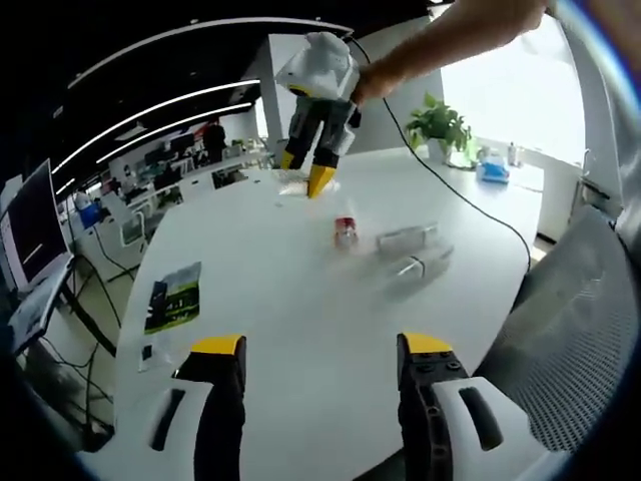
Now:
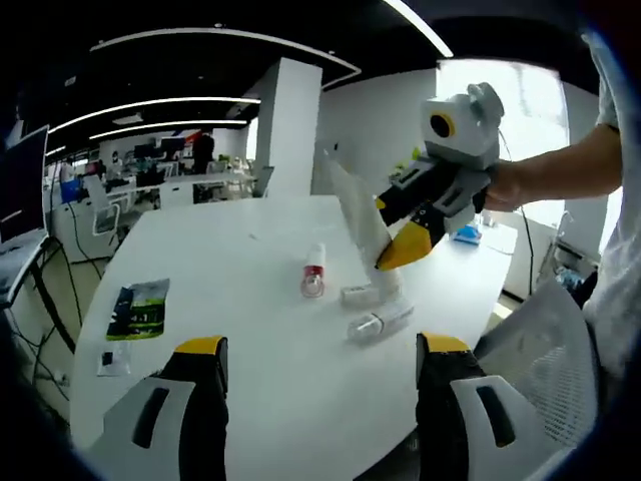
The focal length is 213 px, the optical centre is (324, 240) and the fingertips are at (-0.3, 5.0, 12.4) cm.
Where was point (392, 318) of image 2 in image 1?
[432, 259]
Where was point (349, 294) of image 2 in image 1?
[384, 240]
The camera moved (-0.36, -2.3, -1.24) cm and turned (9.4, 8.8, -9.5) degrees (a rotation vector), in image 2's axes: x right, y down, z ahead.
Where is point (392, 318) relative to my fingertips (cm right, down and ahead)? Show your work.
In image 1: (432, 259)
Lens distortion: too large to triangulate
Depth by eye: about 28.6 cm
Right of the camera: about 9.9 cm
Down from the camera: about 11.4 cm
From the fingertips = (right, down, depth) - fingertips = (9.9, 11.4, 28.6) - (-0.3, 5.0, 12.4) = (10.2, 6.4, 16.2) cm
Between the fingers? no
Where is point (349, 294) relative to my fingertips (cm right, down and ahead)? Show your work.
In image 1: (384, 240)
Lens distortion: too large to triangulate
Depth by eye: about 33.8 cm
Right of the camera: about 4.0 cm
Down from the camera: about 8.8 cm
From the fingertips = (right, down, depth) - fingertips = (4.0, 8.8, 33.8) - (-0.3, 5.0, 12.4) = (4.3, 3.8, 21.4) cm
Between the fingers? no
